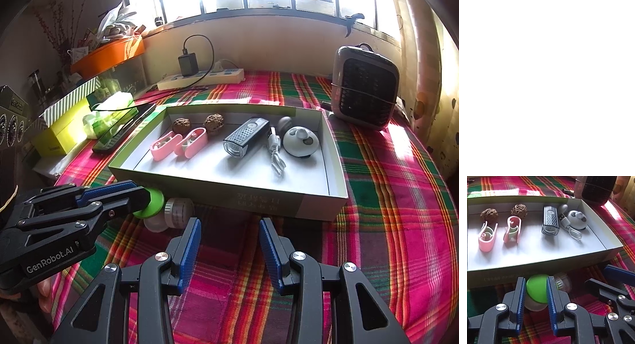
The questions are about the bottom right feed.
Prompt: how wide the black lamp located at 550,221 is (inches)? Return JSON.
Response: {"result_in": 1.0}

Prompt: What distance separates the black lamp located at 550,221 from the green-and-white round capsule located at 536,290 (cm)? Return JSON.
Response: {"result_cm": 12.2}

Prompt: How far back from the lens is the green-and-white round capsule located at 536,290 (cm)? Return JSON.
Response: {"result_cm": 12.4}

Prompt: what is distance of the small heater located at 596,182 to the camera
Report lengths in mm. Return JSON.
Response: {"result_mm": 304}

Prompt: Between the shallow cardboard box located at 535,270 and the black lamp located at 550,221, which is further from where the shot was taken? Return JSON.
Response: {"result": "black lamp"}

